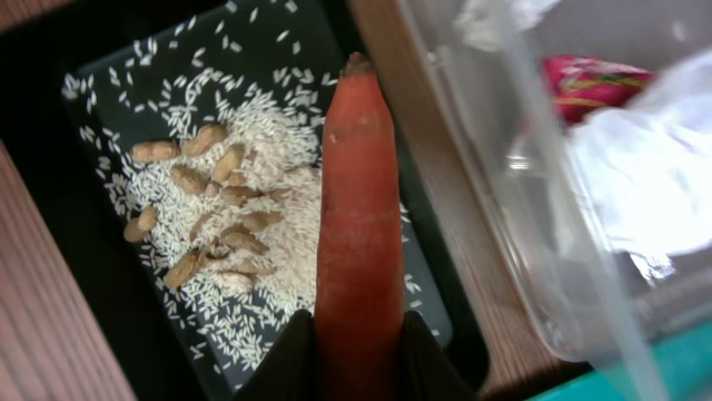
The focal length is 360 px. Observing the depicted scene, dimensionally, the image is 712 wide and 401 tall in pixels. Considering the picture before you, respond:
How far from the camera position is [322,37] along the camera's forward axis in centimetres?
21.2

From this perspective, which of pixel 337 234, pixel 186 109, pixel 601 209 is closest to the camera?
pixel 337 234

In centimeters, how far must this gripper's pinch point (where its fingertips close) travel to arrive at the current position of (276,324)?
14.9

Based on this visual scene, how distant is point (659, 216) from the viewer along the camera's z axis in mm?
188

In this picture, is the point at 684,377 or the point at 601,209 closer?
the point at 601,209

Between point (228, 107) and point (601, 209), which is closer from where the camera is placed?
point (601, 209)

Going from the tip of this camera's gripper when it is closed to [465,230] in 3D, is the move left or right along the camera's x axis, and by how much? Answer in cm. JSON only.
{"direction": "right", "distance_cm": 6.8}

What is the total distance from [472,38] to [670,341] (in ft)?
0.724

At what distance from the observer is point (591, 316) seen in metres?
0.228

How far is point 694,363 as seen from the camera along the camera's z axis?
23.2cm

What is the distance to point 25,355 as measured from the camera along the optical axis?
0.747 feet

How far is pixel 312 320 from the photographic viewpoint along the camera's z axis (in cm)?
8.9

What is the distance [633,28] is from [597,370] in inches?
8.35

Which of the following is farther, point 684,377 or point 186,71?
point 684,377

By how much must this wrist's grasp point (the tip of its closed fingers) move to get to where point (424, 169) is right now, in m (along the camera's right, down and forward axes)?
(0.042, -0.053, 0.124)

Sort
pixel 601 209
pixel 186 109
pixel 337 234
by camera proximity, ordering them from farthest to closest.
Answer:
pixel 186 109 > pixel 601 209 > pixel 337 234

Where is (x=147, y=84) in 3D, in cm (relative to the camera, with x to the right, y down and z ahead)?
(-12.4, -7.0, 21.3)

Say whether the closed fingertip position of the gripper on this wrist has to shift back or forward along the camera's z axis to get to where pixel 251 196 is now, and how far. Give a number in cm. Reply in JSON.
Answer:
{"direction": "forward", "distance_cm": 11.7}

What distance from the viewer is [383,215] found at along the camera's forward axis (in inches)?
3.34

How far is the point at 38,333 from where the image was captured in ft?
0.739

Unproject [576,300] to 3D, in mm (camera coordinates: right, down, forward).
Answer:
(139, 63, 227)

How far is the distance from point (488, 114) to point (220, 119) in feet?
0.525

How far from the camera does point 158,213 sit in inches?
8.61

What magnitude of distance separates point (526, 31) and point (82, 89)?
26.5 centimetres

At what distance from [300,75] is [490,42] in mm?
106

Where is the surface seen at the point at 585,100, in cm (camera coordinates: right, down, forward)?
(11.7, -5.2, 18.4)
